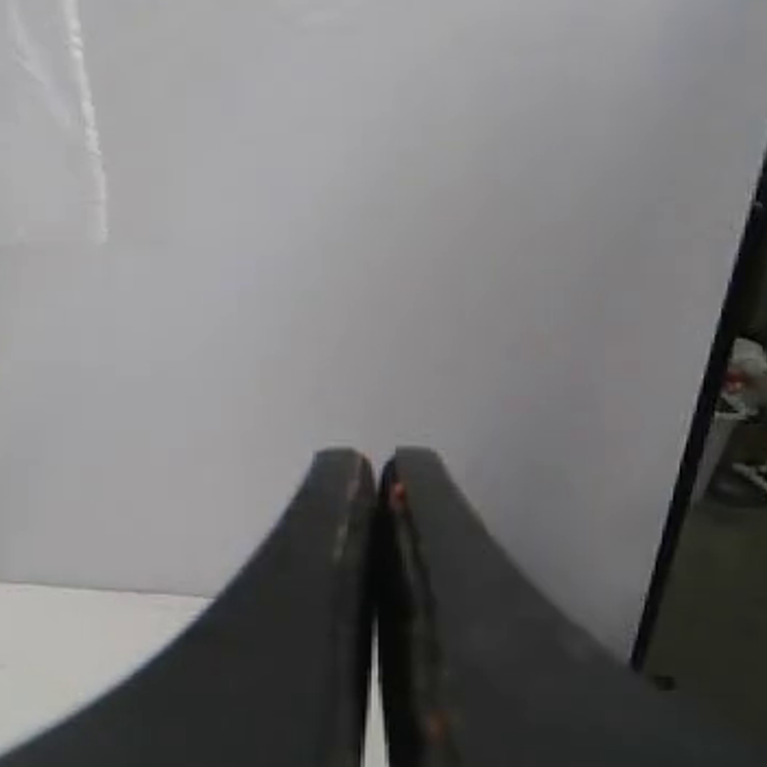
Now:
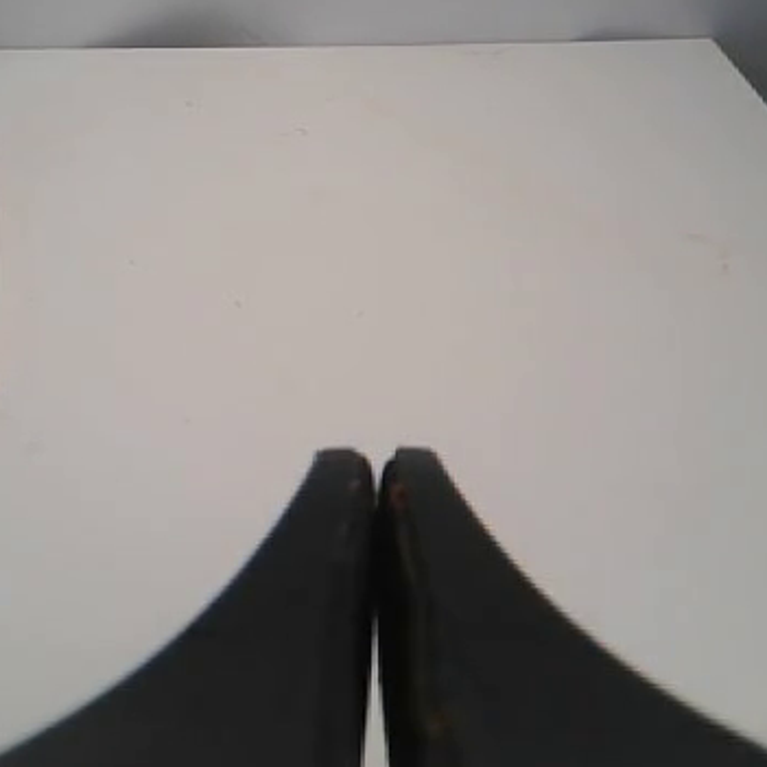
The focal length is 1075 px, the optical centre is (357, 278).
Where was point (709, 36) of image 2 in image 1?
hidden
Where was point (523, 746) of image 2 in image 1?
on the gripper
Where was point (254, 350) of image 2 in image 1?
out of view
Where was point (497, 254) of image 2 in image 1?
out of view
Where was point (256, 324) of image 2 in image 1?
out of view
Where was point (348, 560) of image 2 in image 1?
on the gripper
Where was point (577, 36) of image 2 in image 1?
hidden
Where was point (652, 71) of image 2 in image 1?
hidden
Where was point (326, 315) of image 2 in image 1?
out of view
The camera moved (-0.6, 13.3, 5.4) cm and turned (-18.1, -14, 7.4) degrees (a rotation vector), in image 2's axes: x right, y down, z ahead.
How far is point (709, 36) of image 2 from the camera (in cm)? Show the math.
In image 1: hidden, so can't triangulate
Depth by eye ≈ 71.6 cm
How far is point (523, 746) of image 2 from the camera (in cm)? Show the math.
In image 1: it moves with the camera, so can't triangulate
Depth by eye ≈ 6.1 cm
